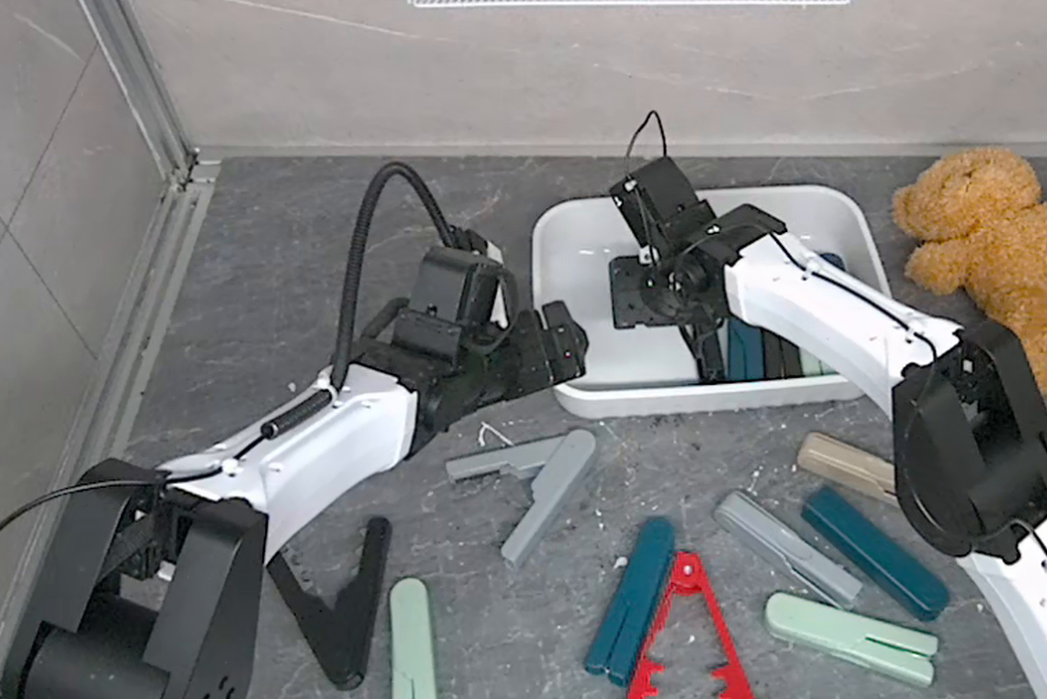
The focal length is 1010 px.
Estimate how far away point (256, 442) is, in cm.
53.0
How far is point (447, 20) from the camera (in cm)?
111.0
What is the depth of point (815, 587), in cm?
87.4
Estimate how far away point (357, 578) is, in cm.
88.1
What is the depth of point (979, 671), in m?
0.850
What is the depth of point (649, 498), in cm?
94.7
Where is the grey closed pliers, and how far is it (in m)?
(824, 574), 0.865 m
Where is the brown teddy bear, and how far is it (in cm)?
(983, 224), 107.0 cm
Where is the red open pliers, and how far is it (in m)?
(686, 577), 0.875 m
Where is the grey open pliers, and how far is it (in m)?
(563, 460), 0.953 m
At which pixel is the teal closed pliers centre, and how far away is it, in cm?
(635, 610), 85.8 cm
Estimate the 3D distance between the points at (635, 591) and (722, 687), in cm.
10.5
